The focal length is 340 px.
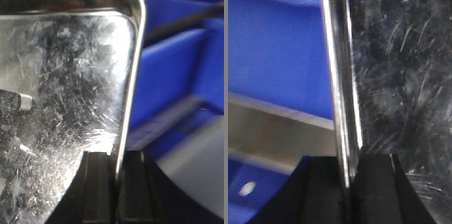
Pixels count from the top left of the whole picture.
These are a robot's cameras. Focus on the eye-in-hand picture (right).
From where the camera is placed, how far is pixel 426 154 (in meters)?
0.134

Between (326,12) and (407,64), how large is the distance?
0.123ft

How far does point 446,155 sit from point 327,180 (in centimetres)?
5.7

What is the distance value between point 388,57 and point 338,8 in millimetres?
28

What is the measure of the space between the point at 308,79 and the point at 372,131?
0.225m

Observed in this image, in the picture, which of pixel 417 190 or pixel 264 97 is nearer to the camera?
pixel 417 190

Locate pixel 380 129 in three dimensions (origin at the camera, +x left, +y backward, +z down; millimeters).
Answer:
(-16, -133, 7)

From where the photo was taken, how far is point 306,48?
1.065 ft

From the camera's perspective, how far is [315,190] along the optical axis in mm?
93

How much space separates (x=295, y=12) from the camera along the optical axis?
11.64 inches

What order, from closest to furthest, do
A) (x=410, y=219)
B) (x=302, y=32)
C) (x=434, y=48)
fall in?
(x=410, y=219), (x=434, y=48), (x=302, y=32)

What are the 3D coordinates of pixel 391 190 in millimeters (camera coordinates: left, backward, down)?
(-13, -93, 20)

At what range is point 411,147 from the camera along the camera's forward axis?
133 millimetres

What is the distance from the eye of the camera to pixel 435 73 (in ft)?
0.414

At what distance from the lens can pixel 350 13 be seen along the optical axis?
0.130 m

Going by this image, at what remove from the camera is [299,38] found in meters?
0.318

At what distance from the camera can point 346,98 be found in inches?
5.41

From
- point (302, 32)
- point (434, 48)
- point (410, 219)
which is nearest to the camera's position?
point (410, 219)

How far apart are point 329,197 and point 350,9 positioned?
2.87 inches

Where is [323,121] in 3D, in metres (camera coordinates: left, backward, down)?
(0.018, -0.386, 0.010)

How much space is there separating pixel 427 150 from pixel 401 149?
0.033 feet

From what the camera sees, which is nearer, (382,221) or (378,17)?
(382,221)

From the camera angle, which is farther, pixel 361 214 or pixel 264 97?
pixel 264 97
